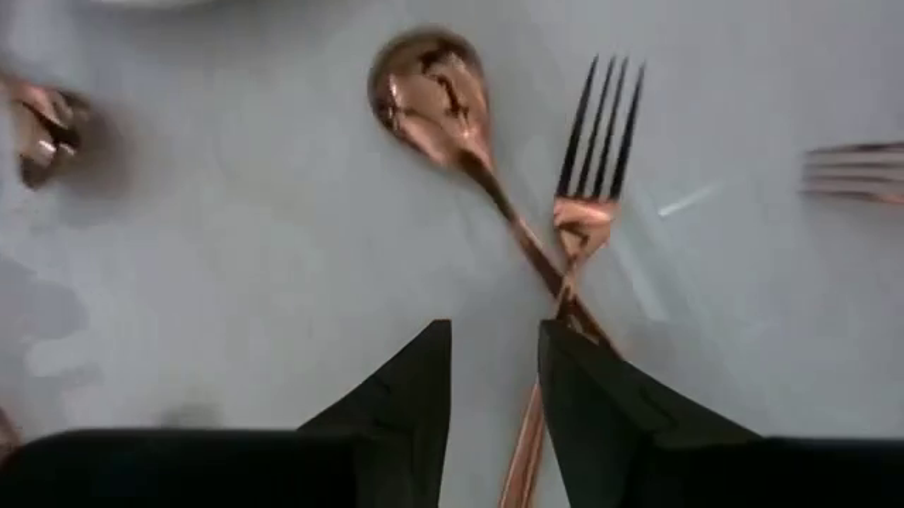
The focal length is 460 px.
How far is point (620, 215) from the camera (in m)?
0.159
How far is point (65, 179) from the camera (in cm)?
19.8
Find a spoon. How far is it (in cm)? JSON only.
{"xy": [51, 113], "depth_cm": 19.1}
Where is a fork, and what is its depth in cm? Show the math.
Location: (855, 171)
Opposite edges: (853, 144), (853, 198)
Span in pixels = 198 − 144 = 54 px
Real span ≈ 1.8 cm
Depth = focal length × real span / span in pixels = 460 × 1.8 / 54 = 15.3 cm
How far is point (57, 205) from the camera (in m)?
0.198
